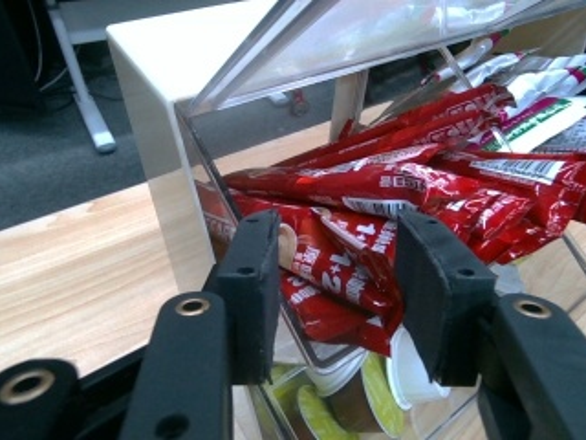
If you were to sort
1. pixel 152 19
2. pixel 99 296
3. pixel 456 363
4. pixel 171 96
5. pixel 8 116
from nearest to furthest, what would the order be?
1. pixel 456 363
2. pixel 171 96
3. pixel 152 19
4. pixel 99 296
5. pixel 8 116

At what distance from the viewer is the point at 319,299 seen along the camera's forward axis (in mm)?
119

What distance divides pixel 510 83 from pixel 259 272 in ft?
0.62

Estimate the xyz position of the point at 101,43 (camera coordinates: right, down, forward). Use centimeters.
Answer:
(-91.7, -84.7, 190.7)

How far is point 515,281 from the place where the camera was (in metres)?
0.30

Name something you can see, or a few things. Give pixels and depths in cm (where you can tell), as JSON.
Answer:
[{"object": "tilted clear lid", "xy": [387, 35]}, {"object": "red sachets", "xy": [423, 182], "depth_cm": 9.3}]

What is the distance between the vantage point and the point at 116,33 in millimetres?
146

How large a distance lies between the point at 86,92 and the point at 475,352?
6.046 feet

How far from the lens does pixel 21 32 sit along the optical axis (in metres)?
1.49

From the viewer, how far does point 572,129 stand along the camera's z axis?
22.0 cm

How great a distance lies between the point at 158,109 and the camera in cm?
12.9

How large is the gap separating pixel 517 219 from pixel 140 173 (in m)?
1.42

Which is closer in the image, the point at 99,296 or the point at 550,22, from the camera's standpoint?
the point at 550,22

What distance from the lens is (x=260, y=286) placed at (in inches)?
2.99

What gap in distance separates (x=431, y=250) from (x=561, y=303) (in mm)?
274

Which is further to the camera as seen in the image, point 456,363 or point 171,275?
point 171,275

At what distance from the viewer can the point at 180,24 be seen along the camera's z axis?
15.4 centimetres

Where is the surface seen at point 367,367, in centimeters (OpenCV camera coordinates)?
(4.4, 8.7, 23.4)
